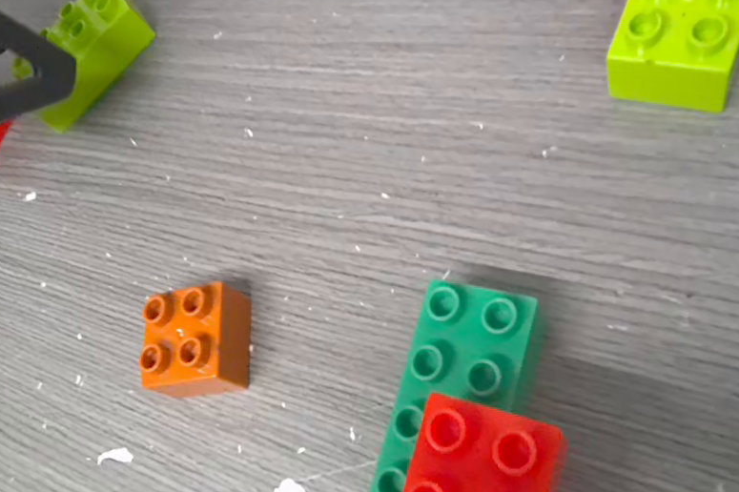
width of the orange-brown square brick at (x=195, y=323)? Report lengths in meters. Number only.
0.037
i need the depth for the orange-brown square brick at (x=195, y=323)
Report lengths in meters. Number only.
0.218
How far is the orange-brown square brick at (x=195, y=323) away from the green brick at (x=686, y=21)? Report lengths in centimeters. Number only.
16.9
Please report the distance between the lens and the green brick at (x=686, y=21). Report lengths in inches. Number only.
6.8
